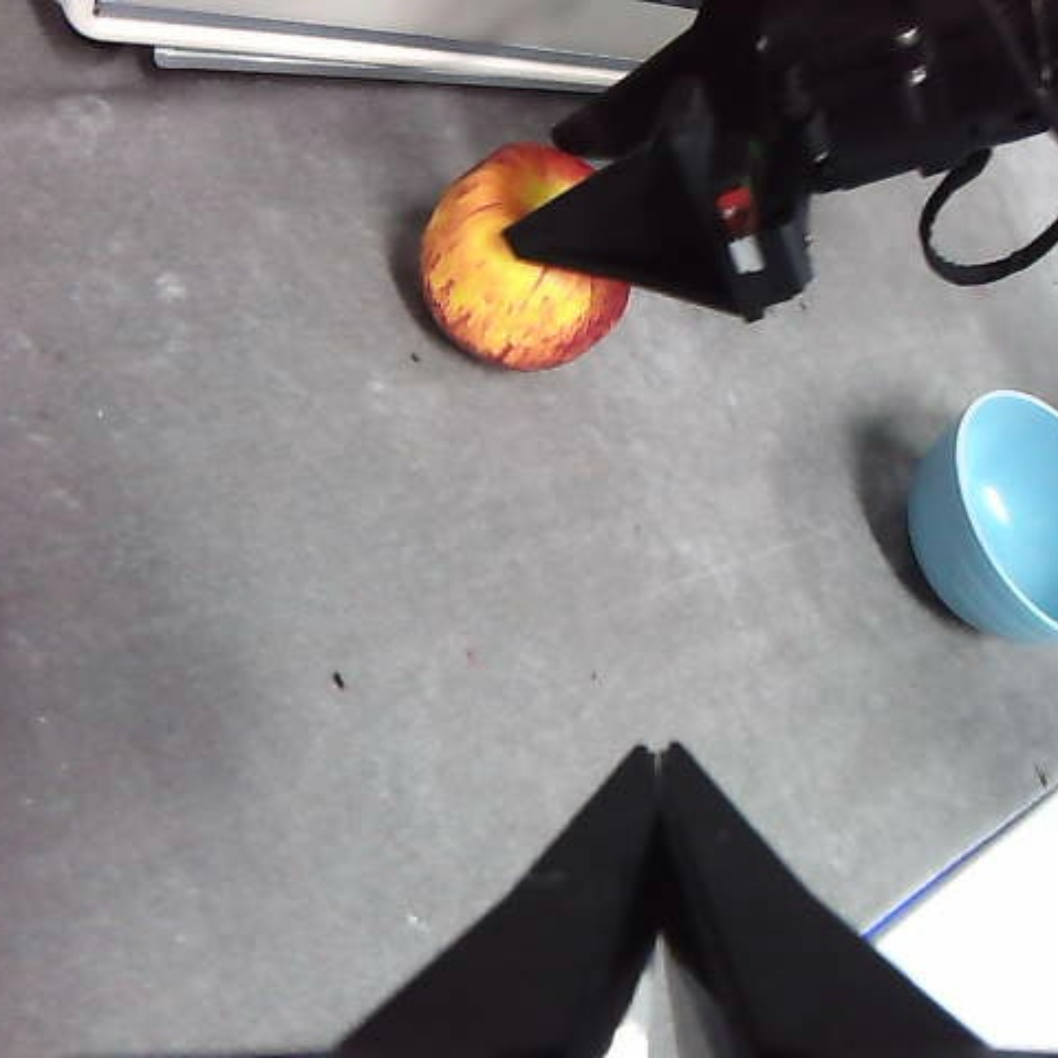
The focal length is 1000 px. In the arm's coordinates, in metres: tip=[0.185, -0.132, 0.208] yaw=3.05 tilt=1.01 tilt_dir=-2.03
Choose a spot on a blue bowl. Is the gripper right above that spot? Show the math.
Blue bowl: pixel (1028, 519)
Where the gripper would land: (298, 980)
Gap right in the picture ≈ 0.315 m
Gap up in the picture ≈ 0.231 m
Picture right, in the arm's axes = (cos(yaw), sin(yaw)) = (cos(3.05), sin(3.05)) = (-0.996, 0.091)
Picture up, in the arm's axes = (-sin(yaw), cos(yaw)) = (-0.091, -0.996)
Move = gap right · picture right + gap up · picture up = 0.315 · (-0.996, 0.091) + 0.231 · (-0.091, -0.996) = (-0.335, -0.201) m
New position = tip + move = (0.185, -0.132) + (-0.335, -0.201) = (-0.150, -0.333) m
Distance to move = √((-0.335)² + (-0.201)²) = 0.391 m
Lined up (within 0.02 m)? 0.391 ≥ 0.02, so no
